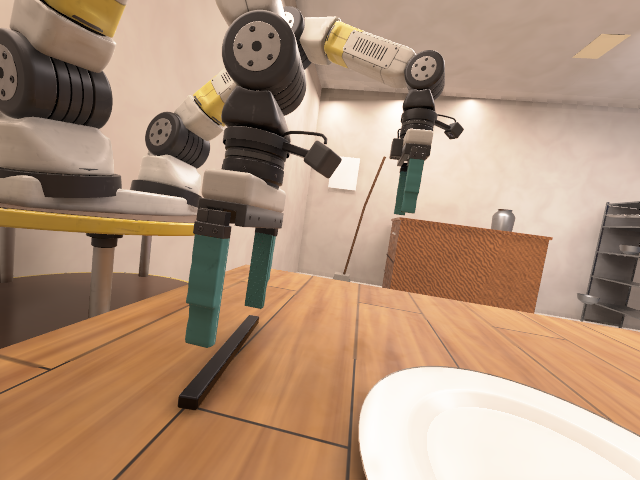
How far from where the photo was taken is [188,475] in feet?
0.526

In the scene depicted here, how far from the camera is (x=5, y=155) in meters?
0.399

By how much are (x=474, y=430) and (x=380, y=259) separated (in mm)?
4178

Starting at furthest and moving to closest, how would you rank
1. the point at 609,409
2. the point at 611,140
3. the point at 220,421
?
the point at 611,140 > the point at 609,409 > the point at 220,421

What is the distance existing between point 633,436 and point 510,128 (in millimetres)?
4795

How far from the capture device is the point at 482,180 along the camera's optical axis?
4.014 meters

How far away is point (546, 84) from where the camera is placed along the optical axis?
11.185 ft

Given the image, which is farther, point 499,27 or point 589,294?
point 589,294

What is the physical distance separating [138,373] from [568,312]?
17.609 feet

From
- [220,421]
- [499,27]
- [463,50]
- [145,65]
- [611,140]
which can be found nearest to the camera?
[220,421]

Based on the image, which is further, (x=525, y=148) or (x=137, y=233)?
(x=525, y=148)

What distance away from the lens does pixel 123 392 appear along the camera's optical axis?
219mm

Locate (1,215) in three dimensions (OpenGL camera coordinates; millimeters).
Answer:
(-419, 32, -355)

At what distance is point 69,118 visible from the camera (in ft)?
1.451

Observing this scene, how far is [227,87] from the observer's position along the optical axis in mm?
662

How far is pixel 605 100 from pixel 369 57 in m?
4.984

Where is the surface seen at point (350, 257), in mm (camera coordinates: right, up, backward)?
(495, -284, -4388)

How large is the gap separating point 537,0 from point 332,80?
2.439m

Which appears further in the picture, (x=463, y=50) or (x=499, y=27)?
(x=463, y=50)

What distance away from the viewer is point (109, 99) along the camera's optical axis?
1.549ft

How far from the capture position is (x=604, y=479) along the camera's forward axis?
0.193 meters

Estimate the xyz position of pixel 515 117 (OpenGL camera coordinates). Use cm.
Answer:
(282.1, 176.8, -389.7)

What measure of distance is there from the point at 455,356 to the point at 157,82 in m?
1.469
